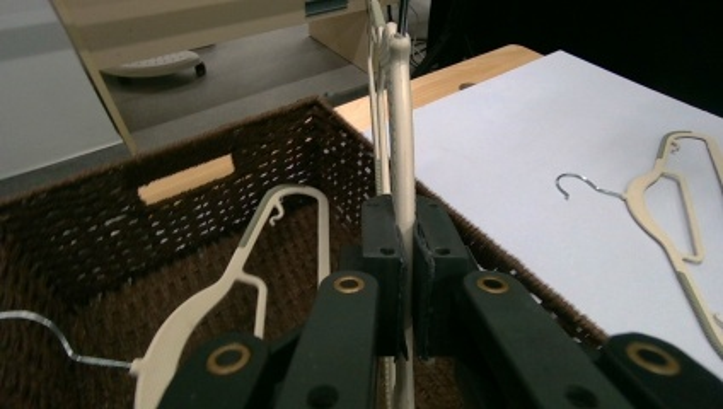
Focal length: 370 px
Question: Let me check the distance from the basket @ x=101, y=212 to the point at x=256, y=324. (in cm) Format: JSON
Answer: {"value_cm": 14.8}

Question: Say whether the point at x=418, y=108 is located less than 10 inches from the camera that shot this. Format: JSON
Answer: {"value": false}

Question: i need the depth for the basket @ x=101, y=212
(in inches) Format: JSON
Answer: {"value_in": 11.1}

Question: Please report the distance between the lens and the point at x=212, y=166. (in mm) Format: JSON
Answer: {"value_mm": 463}

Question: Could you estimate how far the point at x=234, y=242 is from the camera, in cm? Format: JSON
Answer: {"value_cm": 36.3}

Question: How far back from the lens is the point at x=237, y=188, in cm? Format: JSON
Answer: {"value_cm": 35.1}

